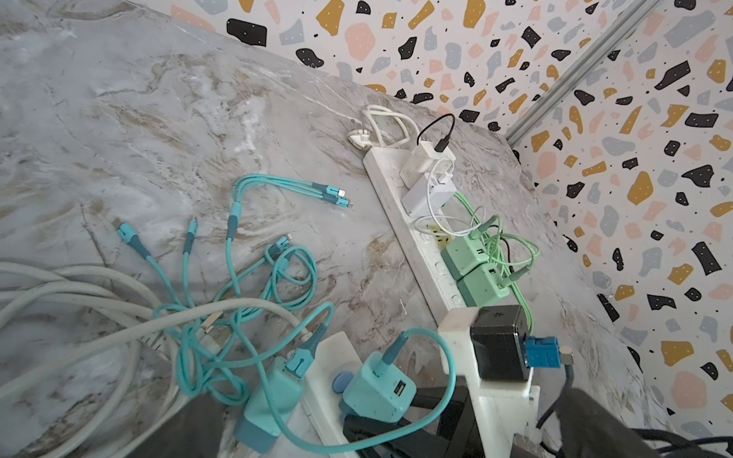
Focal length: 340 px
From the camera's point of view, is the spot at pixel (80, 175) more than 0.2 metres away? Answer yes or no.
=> Yes
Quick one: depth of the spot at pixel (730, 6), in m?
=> 0.542 metres
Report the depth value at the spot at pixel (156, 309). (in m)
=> 0.244 metres
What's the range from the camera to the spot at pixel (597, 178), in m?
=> 0.716 metres
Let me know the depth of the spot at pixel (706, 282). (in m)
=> 0.574 metres
